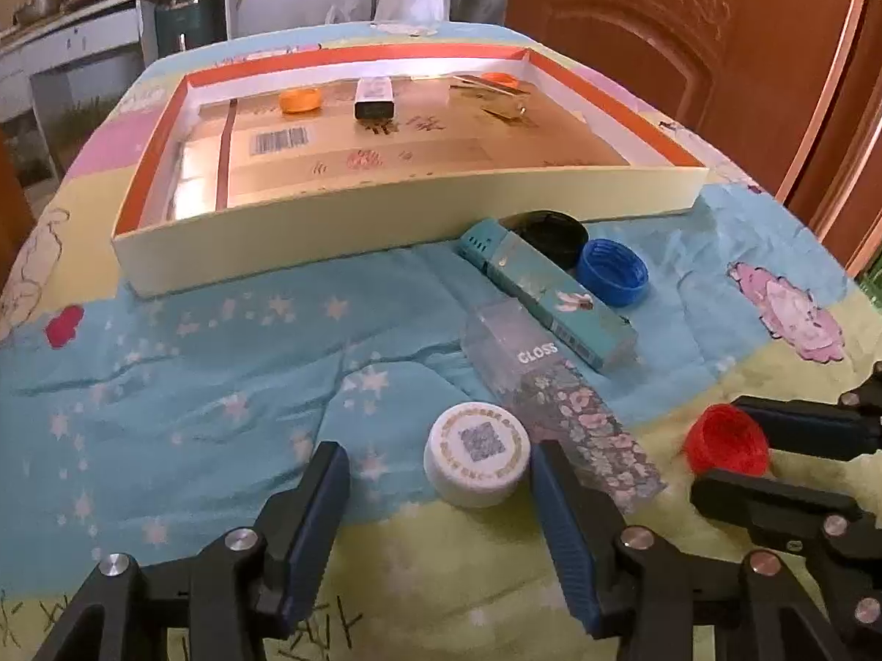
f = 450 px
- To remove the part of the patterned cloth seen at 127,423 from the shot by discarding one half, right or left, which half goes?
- Left
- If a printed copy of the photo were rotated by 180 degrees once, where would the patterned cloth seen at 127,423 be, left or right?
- Right
